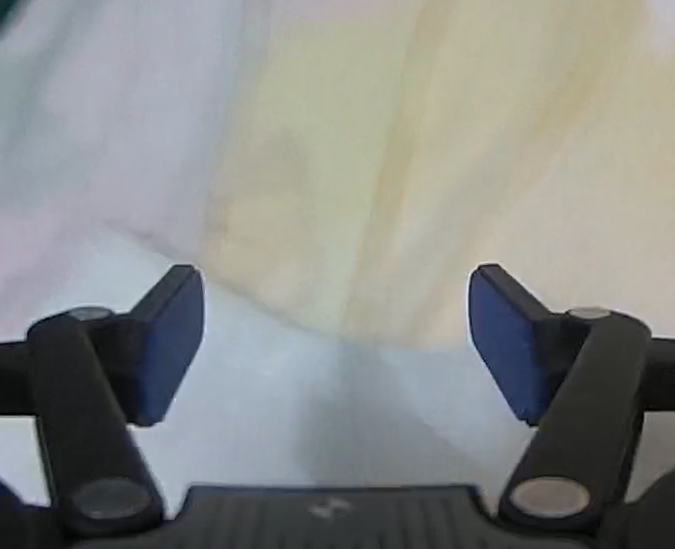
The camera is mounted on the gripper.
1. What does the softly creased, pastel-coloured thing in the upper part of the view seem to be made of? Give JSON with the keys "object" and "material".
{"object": "pastel-coloured sheet", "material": "fabric"}
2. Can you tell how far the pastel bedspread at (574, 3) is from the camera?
It's about 0.299 m away.
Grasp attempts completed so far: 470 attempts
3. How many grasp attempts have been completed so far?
So far, 470 grasp attempts have been completed.
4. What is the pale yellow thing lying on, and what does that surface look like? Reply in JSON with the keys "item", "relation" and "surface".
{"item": "pale yellow fabric", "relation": "on", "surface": "smooth whitish surface"}
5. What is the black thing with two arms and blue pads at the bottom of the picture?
It is a robot gripper with two fingers.
